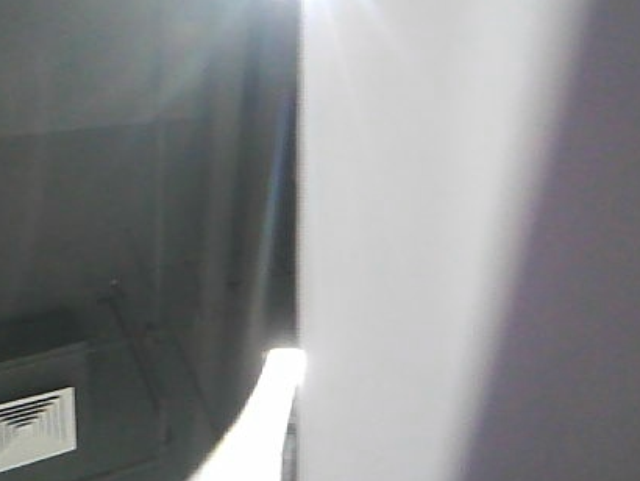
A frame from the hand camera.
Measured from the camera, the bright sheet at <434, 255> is 5.1 cm away.
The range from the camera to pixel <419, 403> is 5.7 cm.
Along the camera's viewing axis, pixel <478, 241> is 4.7 cm out.
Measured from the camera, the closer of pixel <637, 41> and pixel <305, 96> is pixel <637, 41>.
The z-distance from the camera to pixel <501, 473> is 5.4 cm.
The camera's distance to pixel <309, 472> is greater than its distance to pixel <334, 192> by 2.1 cm.
